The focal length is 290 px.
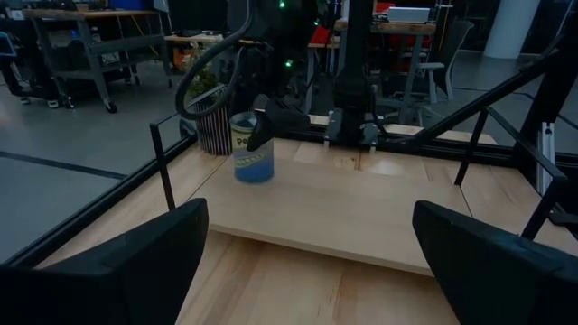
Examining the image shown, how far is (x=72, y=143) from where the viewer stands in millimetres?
2647

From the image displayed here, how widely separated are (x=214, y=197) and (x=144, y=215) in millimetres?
131

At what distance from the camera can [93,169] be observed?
227.2cm

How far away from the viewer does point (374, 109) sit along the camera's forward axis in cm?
65.0

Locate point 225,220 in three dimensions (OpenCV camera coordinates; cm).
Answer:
(-8.9, 7.5, 39.7)

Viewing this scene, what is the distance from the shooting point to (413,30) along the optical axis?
7.316 feet

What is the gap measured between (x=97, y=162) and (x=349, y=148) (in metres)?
2.389

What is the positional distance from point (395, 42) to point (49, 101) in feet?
13.111

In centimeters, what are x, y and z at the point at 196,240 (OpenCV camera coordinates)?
(-3.1, 2.4, 9.4)

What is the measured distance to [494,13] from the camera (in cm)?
476.6

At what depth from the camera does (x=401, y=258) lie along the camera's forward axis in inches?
13.44

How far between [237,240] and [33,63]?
4.282 meters

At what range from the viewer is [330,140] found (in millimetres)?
685

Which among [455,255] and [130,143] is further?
[130,143]

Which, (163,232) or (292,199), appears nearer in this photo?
(163,232)

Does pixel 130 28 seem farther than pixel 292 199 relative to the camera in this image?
Yes

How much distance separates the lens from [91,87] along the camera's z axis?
3.652m

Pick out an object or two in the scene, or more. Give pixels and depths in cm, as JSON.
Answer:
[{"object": "shelf board", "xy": [362, 208], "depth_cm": 42.5}]
